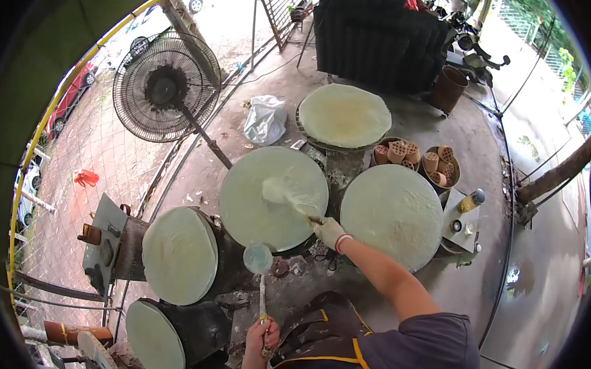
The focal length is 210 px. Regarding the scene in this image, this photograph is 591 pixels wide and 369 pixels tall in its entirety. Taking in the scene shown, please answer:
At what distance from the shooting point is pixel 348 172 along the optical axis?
1.09 m

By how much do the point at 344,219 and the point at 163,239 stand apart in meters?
0.69

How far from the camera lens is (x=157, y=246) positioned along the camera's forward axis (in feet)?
2.18

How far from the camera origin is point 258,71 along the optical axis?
2276 mm

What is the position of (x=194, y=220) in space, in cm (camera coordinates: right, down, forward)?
(-37.6, 13.4, 69.0)

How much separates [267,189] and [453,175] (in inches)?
48.71

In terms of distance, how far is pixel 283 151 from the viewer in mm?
772

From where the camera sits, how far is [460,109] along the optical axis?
1.82 m

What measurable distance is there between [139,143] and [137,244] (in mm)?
2389

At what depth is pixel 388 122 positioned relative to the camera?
757mm

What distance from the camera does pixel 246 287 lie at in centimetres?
106.1

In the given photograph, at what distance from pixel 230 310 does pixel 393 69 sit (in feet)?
7.66

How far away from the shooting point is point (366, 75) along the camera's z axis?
176.4cm

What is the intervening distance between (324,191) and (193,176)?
148.0cm

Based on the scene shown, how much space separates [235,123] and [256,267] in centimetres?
174.0

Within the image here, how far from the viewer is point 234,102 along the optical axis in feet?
7.00

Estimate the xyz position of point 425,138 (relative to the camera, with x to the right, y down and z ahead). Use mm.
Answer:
(1277, -453, 1696)

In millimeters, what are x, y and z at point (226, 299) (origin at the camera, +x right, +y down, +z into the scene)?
(-506, 848, 1282)
